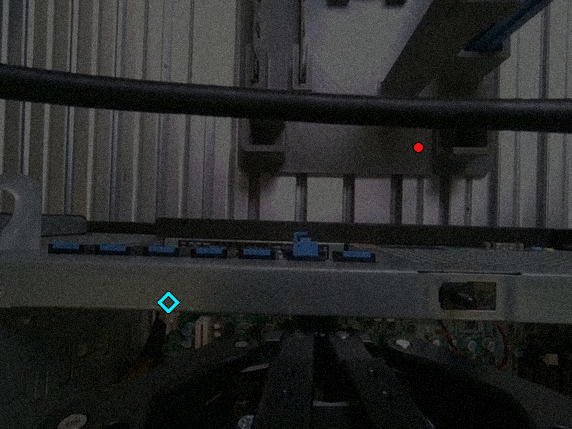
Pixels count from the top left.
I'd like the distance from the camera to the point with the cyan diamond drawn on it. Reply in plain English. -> Around 12.3 cm.
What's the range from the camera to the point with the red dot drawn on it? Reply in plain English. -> Roughly 28.8 cm.
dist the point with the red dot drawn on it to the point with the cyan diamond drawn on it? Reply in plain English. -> I'd say 24.0 cm.
